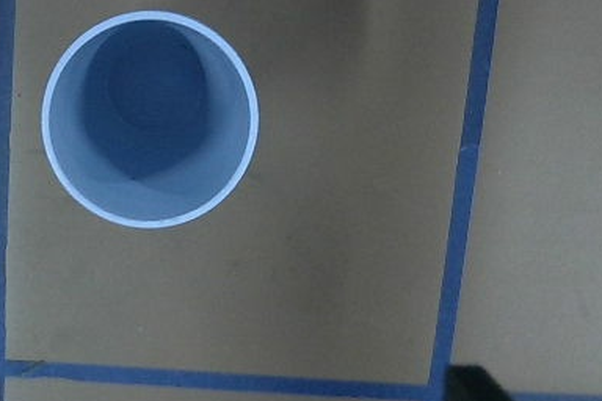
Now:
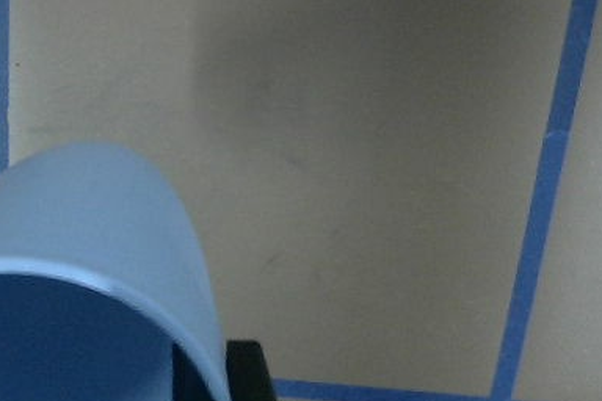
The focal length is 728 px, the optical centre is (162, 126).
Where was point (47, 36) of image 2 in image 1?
[45, 70]
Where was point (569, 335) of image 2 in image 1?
[494, 324]
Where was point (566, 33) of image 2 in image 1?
[471, 64]
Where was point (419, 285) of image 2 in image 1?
[364, 282]
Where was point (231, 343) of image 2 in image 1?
on the gripper
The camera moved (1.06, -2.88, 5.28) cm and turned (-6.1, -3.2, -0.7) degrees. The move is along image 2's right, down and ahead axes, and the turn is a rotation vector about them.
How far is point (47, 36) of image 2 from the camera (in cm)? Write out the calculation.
Same point in image 1: (45, 70)
Lens distortion: small
Without the rotation = (45, 70) rotated by (6.1, 3.2, 0.7) degrees = (86, -9)
Shift in y = -9 − 36 = -45 px
Pixels from centre = -9 − 126 = -135 px
Depth = (focal length × move down − pixels from centre × move ahead) / shift = (728 × (-2.88) − (-135) × 5.28) / (-45) = (-2096.64 − (-712.8)) / (-45) = -1383.84 / (-45) = 30.8 cm
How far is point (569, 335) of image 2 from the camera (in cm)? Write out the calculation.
Same point in image 1: (494, 324)
Lens distortion: small
Without the rotation = (494, 324) rotated by (6.1, 3.2, 0.7) degrees = (534, 251)
Shift in y = 251 − 335 = -84 px
Pixels from centre = 251 − 126 = 125 px
Depth = (focal length × move down − pixels from centre × move ahead) / shift = (728 × (-2.88) − 125 × 5.28) / (-84) = (-2096.64 − 660) / (-84) = -2756.64 / (-84) = 32.8 cm
